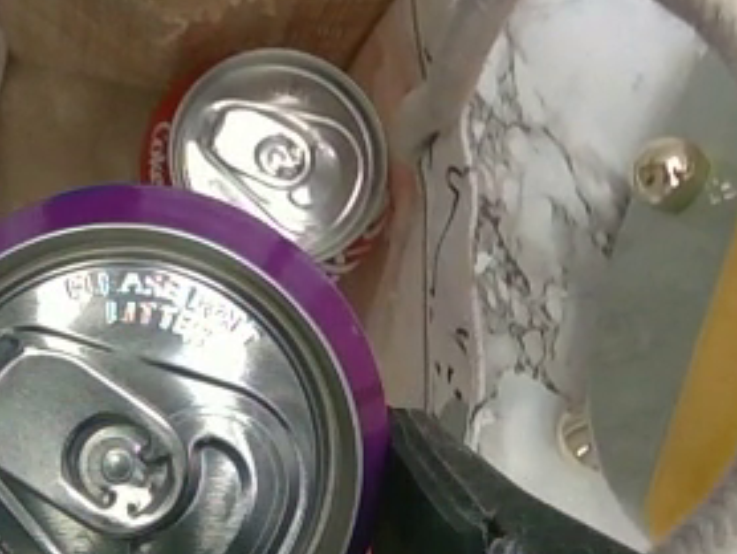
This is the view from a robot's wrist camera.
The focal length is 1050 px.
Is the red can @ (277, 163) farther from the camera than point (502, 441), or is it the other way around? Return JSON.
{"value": "point (502, 441)"}
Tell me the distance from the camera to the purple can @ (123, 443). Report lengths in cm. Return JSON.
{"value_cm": 11.5}
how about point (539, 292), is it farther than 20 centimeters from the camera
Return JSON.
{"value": true}
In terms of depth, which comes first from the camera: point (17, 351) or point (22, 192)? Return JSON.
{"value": "point (17, 351)"}
